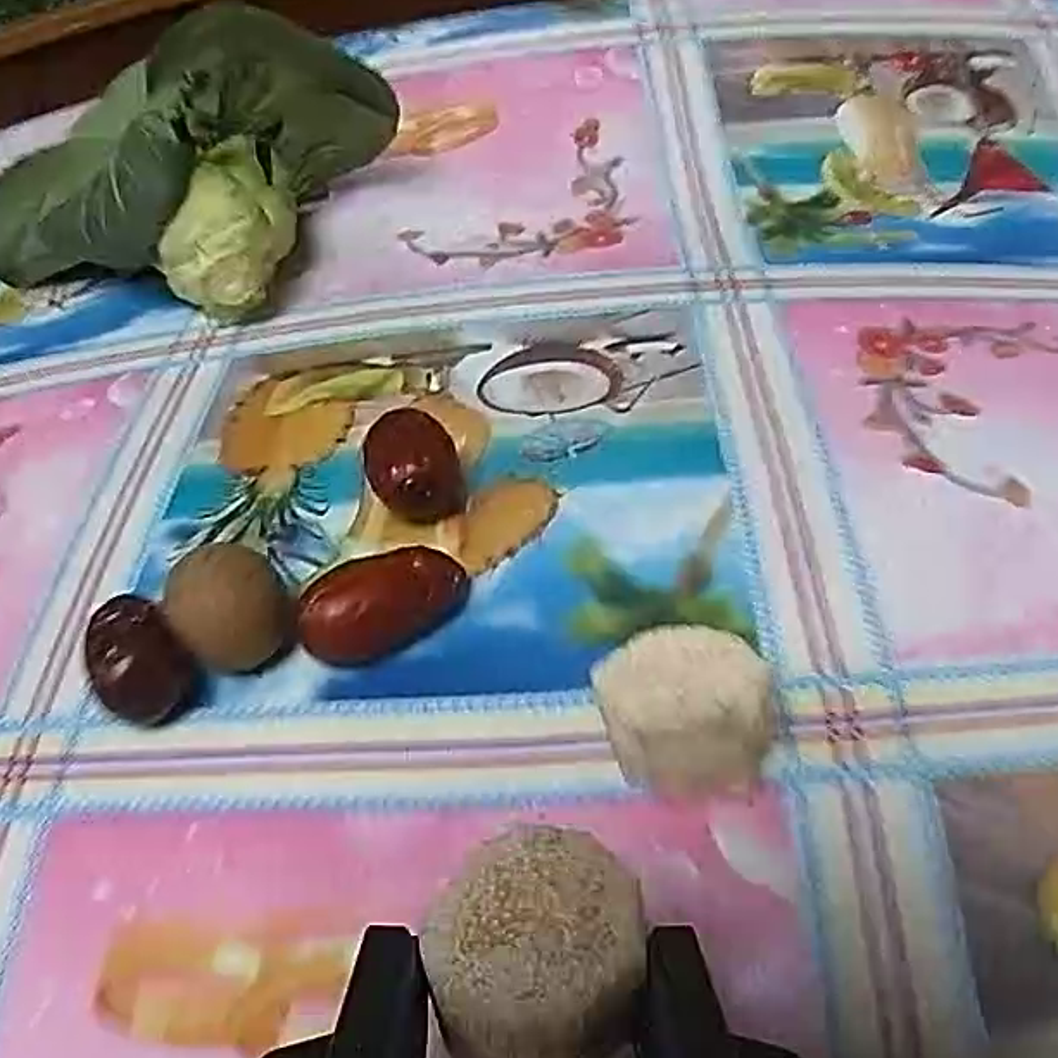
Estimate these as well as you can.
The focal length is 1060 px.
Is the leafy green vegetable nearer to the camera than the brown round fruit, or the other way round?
The brown round fruit.
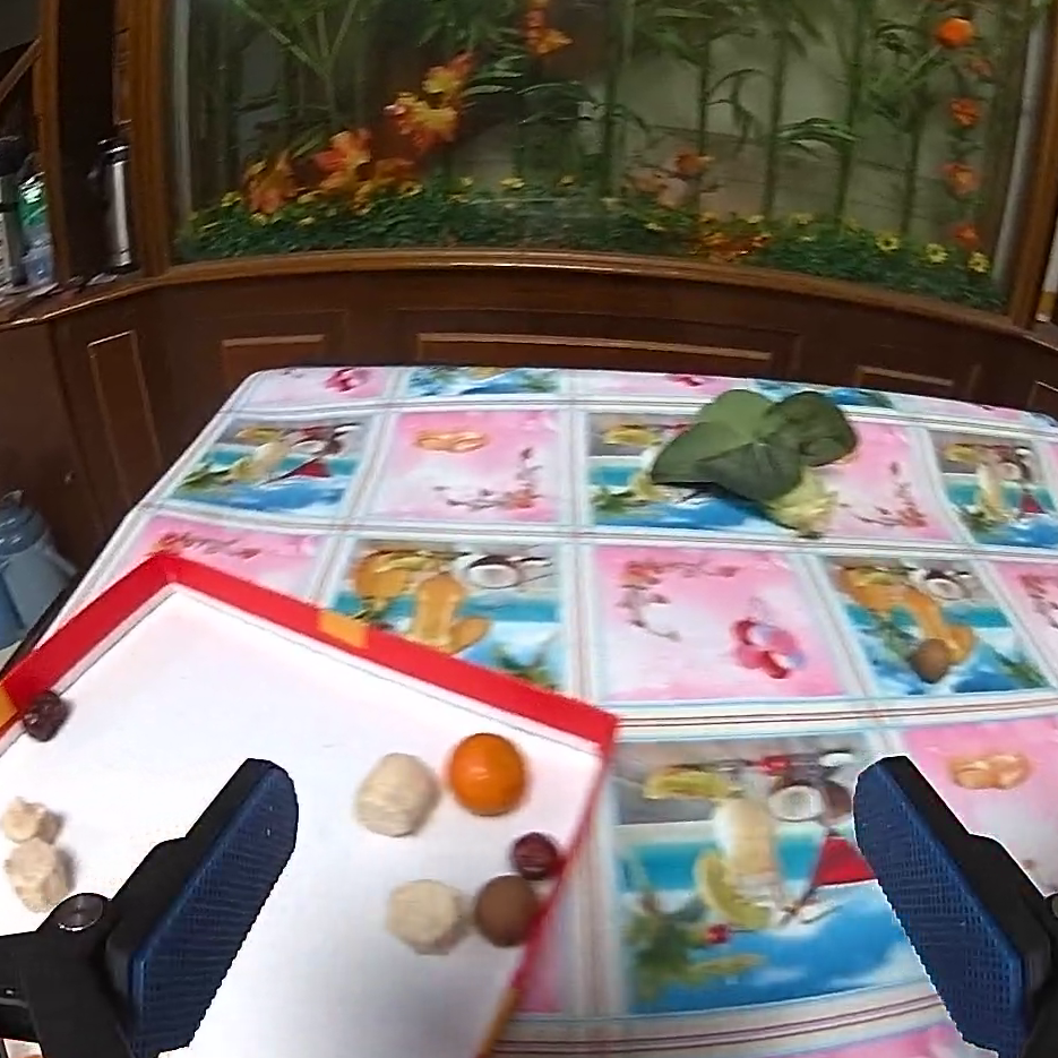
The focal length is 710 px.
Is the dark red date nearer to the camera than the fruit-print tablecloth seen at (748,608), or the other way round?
The dark red date.
